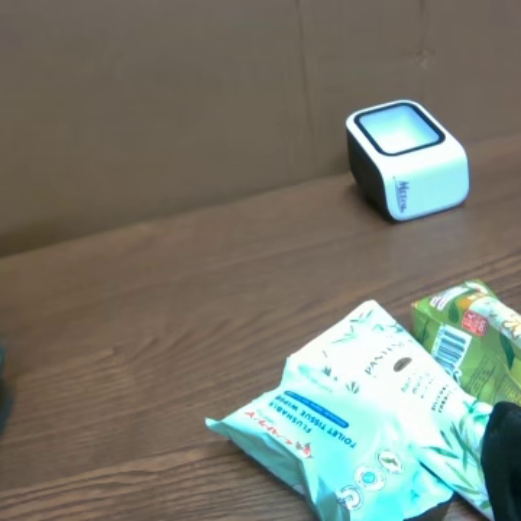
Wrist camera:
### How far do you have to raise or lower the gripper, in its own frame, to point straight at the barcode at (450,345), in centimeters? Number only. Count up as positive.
-10.1

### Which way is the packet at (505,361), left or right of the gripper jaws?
right

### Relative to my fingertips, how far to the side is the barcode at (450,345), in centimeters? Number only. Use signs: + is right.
13.7

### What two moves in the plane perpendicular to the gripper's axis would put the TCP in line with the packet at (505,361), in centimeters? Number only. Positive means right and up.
15.1, -8.8

